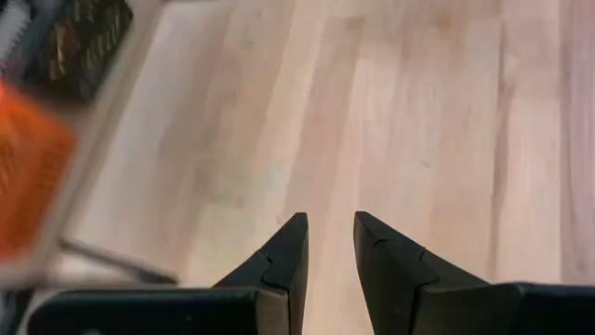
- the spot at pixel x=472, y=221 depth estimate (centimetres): 26
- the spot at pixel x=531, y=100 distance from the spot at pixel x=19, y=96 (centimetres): 39
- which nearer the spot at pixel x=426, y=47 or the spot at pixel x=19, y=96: spot at pixel x=19, y=96
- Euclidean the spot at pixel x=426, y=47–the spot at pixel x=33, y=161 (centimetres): 36
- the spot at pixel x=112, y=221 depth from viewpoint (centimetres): 39
